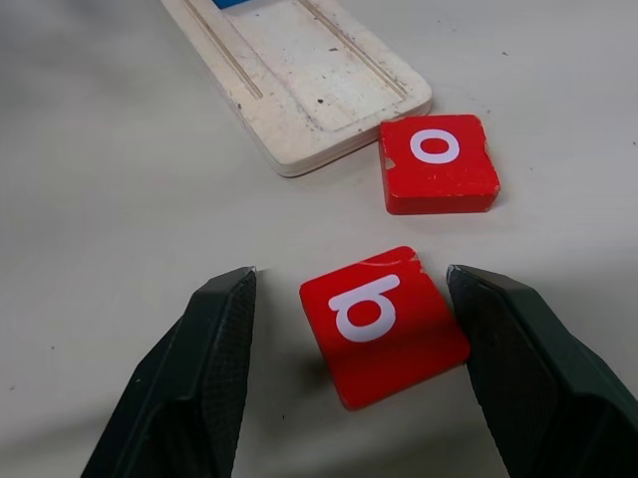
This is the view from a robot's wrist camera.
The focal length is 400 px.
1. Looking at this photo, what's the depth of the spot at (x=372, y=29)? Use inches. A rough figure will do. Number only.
6
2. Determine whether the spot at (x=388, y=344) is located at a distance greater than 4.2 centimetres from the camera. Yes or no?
yes
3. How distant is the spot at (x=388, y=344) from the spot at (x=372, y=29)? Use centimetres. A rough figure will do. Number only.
12
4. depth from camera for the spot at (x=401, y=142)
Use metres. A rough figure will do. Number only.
0.12
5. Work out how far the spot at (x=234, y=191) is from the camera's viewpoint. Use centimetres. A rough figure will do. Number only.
12
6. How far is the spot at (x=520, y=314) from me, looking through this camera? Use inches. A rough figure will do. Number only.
3
